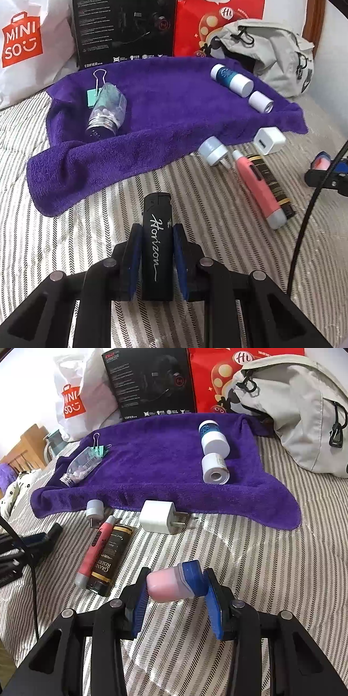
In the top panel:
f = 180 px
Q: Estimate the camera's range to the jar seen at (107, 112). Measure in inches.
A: About 6.3 in
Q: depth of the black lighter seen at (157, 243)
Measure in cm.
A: About 11.0 cm
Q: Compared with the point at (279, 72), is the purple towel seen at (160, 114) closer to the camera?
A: Yep
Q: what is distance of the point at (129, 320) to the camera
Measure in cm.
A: About 8.5 cm
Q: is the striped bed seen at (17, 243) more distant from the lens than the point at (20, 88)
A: Nope
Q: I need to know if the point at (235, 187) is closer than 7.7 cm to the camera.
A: Nope
